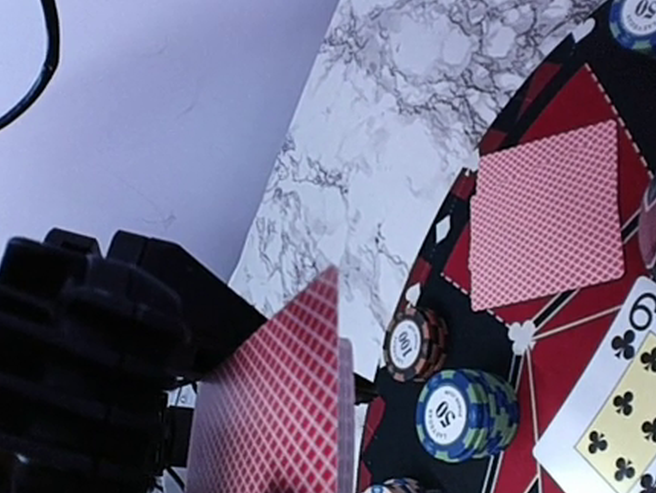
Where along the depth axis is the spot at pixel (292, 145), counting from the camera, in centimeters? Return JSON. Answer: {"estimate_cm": 54.5}
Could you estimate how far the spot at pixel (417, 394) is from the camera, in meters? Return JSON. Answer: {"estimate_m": 0.278}
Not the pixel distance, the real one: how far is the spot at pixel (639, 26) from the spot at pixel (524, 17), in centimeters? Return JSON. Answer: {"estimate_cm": 10.3}
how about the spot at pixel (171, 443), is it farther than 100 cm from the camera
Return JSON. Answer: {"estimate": false}
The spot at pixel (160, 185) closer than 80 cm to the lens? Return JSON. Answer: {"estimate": true}
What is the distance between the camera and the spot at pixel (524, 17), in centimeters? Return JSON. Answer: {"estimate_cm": 27.1}
